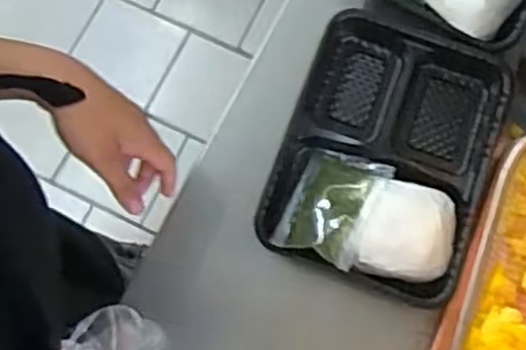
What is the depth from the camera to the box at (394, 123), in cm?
59.4
